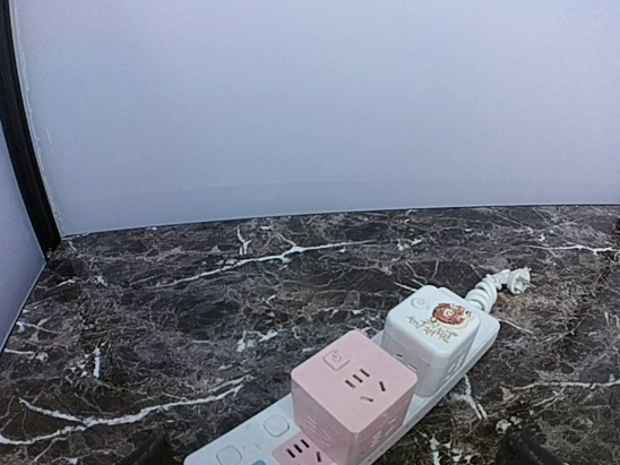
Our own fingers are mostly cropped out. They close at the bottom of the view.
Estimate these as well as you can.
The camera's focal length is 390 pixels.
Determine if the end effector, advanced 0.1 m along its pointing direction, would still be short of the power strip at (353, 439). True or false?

false

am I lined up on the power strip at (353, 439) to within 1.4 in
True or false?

false

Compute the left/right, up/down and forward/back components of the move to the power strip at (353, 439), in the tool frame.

right: 0.009 m; down: 0.090 m; forward: 0.083 m

